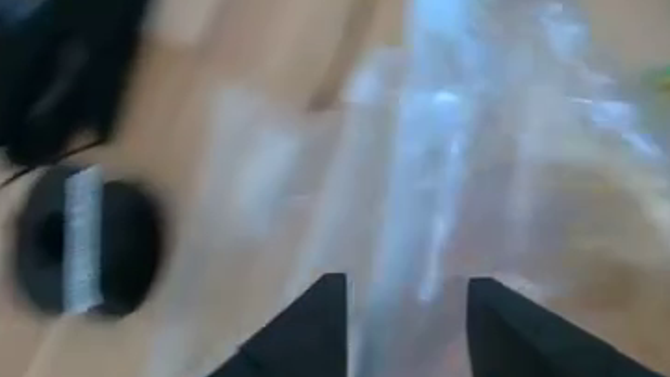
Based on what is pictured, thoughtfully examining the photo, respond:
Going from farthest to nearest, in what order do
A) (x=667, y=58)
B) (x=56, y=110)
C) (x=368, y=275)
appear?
(x=56, y=110)
(x=368, y=275)
(x=667, y=58)

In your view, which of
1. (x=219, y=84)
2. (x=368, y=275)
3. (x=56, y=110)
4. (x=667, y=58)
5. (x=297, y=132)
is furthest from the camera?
(x=56, y=110)

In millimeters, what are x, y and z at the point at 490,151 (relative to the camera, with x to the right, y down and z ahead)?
(55, -13, 209)

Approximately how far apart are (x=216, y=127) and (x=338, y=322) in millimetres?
202

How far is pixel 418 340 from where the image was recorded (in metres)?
0.205

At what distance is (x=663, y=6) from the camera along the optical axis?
19.2 cm

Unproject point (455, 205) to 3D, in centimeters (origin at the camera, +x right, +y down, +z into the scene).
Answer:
(4.3, 0.6, 21.0)

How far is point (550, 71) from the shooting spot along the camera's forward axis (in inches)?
8.11

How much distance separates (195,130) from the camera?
282 mm

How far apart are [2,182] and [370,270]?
9.34 inches

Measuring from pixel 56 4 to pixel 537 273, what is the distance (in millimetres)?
277

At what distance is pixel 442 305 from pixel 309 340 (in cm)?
13.4

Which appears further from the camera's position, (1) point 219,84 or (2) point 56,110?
(2) point 56,110

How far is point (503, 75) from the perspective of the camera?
8.41 inches

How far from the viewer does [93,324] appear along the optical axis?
287mm

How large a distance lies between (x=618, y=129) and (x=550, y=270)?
0.051 m

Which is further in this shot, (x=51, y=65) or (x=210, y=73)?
(x=51, y=65)

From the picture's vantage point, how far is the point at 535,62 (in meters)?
0.209

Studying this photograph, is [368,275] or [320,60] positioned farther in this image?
[320,60]

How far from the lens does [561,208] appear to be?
193 mm

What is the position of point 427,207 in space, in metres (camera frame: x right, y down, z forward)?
(0.033, 0.007, 0.215)

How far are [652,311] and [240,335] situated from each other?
15.2 cm

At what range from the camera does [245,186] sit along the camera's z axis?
259mm
